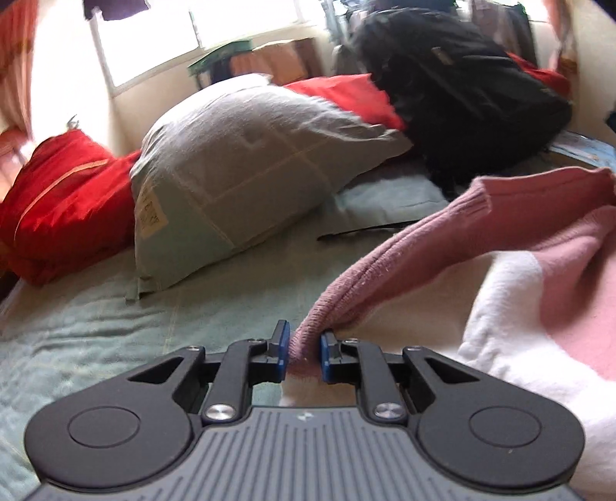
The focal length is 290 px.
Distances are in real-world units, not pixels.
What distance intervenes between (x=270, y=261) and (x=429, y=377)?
11.85 inches

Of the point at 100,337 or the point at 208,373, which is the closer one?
the point at 208,373

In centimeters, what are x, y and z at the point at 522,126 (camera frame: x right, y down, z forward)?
(30.3, -18.5, 28.2)

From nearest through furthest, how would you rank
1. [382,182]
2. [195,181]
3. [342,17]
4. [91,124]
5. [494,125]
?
[494,125] < [195,181] < [382,182] < [342,17] < [91,124]

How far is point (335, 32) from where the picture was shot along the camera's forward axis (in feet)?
4.47

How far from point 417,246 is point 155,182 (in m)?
0.40

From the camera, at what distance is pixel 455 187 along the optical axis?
0.39 meters

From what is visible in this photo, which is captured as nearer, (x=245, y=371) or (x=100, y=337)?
(x=245, y=371)

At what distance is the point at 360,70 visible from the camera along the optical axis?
1.45 m

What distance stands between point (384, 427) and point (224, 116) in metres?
0.49

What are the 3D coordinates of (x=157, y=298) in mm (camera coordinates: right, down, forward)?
(-201, 54, 354)

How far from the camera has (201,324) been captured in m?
0.30

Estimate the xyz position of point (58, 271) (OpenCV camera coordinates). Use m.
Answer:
(-0.586, 0.027, 0.496)

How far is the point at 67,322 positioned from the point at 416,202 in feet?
1.95

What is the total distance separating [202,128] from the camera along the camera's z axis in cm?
42.5

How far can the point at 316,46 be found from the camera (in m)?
1.29

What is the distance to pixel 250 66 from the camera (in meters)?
1.25

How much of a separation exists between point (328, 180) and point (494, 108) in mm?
256

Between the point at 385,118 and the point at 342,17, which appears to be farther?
the point at 342,17

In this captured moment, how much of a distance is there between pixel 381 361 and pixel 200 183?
1.197ft

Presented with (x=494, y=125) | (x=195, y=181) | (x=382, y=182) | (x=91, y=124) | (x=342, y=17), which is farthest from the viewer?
(x=91, y=124)

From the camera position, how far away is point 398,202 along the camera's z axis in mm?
393

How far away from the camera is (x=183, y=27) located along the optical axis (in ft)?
4.86
